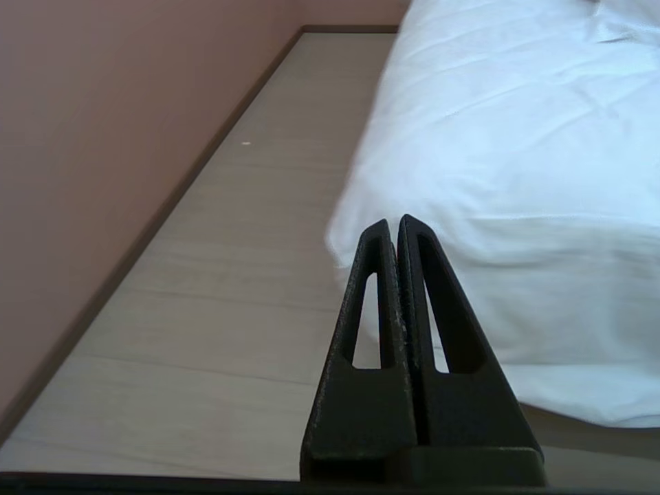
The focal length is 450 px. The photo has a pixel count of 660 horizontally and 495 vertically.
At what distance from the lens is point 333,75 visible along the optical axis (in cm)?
202.8

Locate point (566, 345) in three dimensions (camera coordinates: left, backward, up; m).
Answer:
(-0.278, -0.512, -0.116)

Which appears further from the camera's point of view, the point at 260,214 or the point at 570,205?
the point at 260,214

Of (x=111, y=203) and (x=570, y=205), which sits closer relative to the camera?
(x=570, y=205)

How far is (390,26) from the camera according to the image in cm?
237.8

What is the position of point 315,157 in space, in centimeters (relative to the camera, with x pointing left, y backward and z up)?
(4.7, -155.1, 30.7)

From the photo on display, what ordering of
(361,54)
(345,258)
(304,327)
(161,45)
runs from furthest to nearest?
(361,54) → (161,45) → (304,327) → (345,258)

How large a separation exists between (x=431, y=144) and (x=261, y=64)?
165.9cm

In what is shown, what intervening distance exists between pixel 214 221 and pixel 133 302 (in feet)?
1.08

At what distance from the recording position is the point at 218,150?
1.63 meters

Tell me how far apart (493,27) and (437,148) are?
39.5 cm

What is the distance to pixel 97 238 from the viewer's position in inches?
44.07

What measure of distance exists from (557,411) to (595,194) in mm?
269

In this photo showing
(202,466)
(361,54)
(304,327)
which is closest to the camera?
(202,466)

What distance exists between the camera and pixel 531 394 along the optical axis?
54.1cm

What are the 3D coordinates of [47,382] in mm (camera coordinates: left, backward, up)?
(609, -996, -292)

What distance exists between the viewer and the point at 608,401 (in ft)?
1.70

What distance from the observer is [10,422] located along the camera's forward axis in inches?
36.10

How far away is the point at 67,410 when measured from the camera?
94.9cm

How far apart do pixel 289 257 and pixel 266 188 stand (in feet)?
1.09

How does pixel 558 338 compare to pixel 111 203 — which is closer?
pixel 558 338

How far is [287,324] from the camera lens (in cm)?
104.9

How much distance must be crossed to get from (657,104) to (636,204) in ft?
0.64
